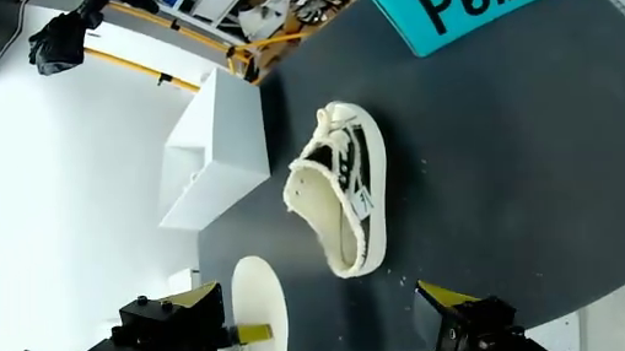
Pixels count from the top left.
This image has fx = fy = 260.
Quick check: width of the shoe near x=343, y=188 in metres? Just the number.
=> 0.135
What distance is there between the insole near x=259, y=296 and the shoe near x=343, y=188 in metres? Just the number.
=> 0.176
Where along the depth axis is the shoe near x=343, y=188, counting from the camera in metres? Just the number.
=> 0.298
